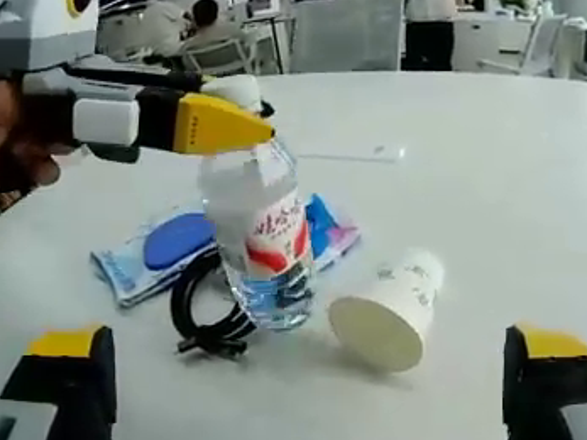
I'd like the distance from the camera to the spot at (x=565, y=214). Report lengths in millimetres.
351
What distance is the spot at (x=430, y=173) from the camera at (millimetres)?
478
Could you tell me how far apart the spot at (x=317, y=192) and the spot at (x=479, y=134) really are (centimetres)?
32.2
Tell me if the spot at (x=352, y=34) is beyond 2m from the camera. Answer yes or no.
no
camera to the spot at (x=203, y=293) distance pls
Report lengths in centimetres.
35.5
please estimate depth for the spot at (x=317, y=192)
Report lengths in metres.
0.485
